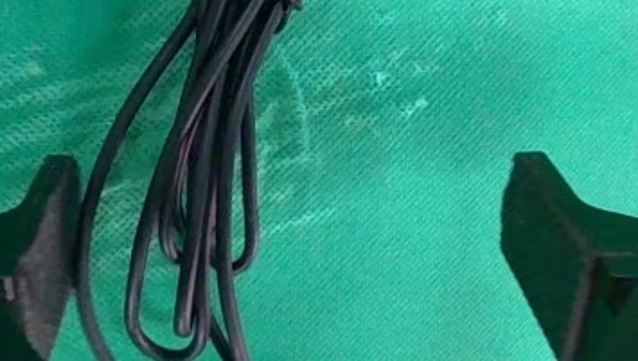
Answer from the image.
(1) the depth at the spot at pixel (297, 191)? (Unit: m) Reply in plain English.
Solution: The depth of the spot at pixel (297, 191) is 0.177 metres.
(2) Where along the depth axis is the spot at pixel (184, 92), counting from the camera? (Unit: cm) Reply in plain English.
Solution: The z-distance from the camera to the spot at pixel (184, 92) is 15.4 centimetres.
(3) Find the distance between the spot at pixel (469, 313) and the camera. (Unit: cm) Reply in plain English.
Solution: Seen from the camera, the spot at pixel (469, 313) lies at a depth of 20.4 centimetres.
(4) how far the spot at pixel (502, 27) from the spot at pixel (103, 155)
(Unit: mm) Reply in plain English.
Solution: The actual distance between the spot at pixel (502, 27) and the spot at pixel (103, 155) is close to 95 millimetres.
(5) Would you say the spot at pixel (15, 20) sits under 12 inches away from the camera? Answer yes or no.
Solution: Yes.
